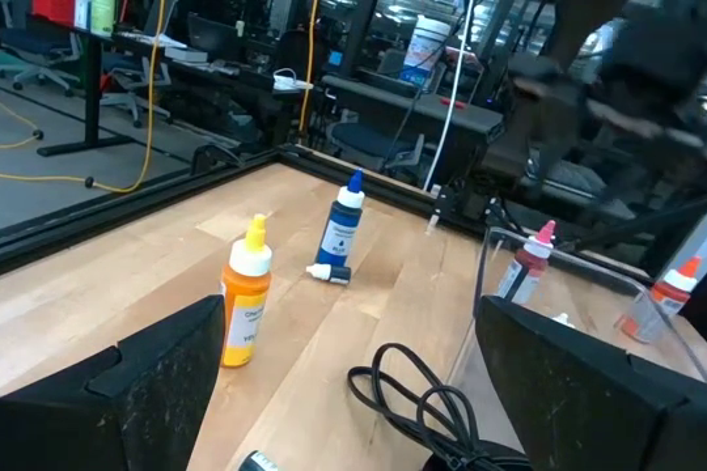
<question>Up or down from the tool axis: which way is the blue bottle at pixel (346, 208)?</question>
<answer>down</answer>
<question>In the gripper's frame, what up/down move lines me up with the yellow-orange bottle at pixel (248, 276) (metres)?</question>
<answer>down 0.067</answer>
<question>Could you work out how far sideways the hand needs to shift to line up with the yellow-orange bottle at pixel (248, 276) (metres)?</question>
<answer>left 0.048</answer>
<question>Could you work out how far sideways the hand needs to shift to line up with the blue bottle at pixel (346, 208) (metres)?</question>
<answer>right 0.034</answer>
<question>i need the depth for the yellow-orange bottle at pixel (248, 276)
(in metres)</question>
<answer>0.291</answer>
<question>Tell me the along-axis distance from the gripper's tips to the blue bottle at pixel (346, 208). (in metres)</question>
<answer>0.337</answer>
